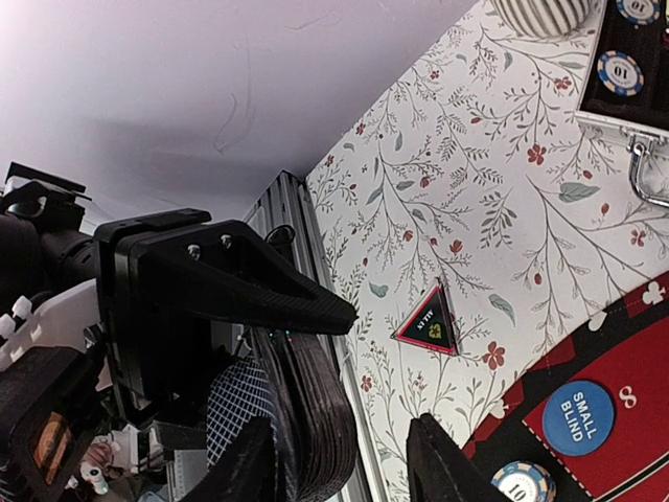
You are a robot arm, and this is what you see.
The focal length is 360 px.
the depth at the spot at <52, 257>?
[a] 0.444m
[b] 0.092m
[c] 0.263m
[d] 0.155m
Answer: [d]
Are the camera and the spot at <207, 401> separated by more than 0.25m?
[a] No
[b] Yes
Answer: [a]
Okay, how far behind the spot at <362, 268> does the spot at <208, 195> sit?
[a] 0.146m
[b] 0.216m
Answer: [b]
